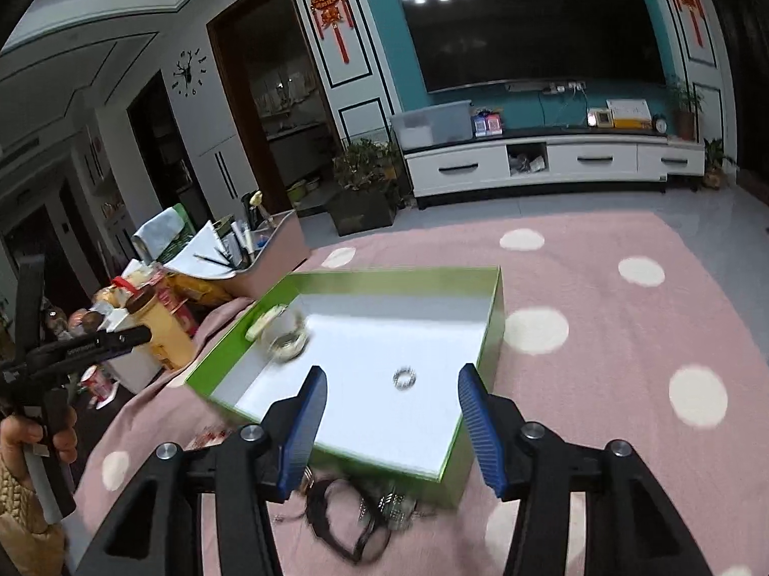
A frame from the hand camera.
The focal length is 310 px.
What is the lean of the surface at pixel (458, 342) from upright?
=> 87°
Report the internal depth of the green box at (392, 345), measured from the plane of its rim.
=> 72 millimetres
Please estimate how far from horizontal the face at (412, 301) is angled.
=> 89°
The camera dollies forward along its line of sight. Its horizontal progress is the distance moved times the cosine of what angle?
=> 31°
